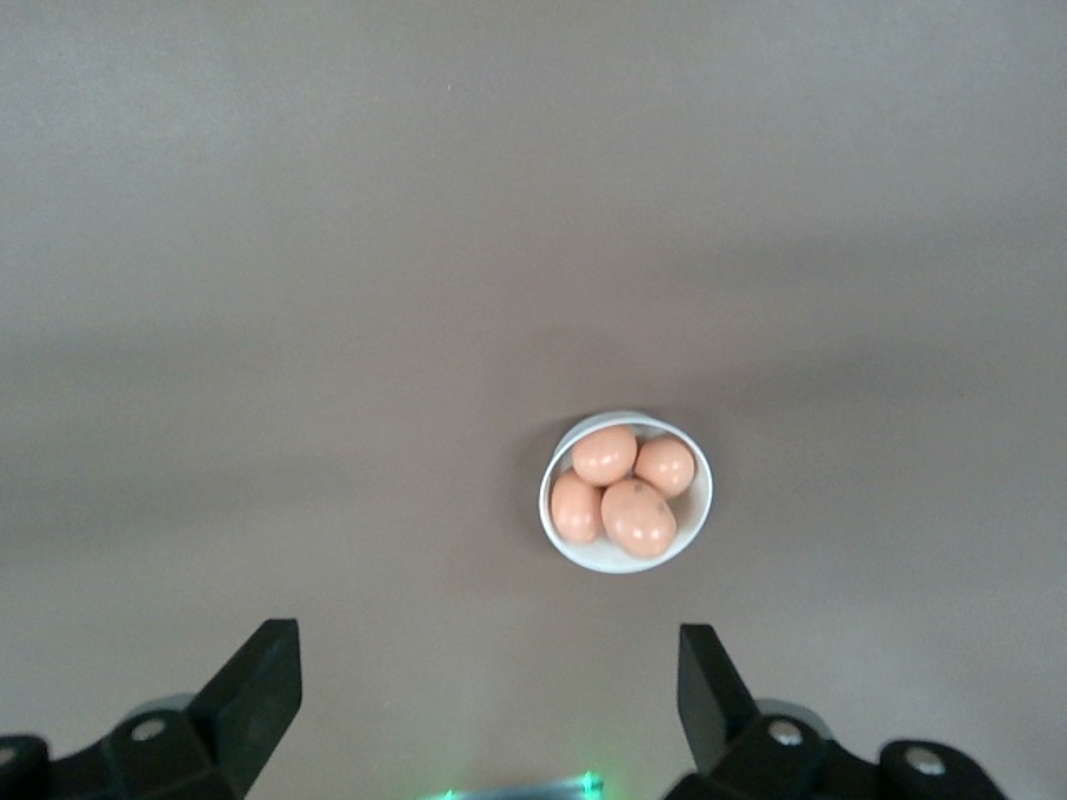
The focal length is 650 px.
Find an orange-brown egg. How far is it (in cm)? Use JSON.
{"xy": [664, 465], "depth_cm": 43.0}
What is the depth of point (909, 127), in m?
0.40
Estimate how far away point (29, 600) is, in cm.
49.3
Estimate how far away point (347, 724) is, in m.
0.56
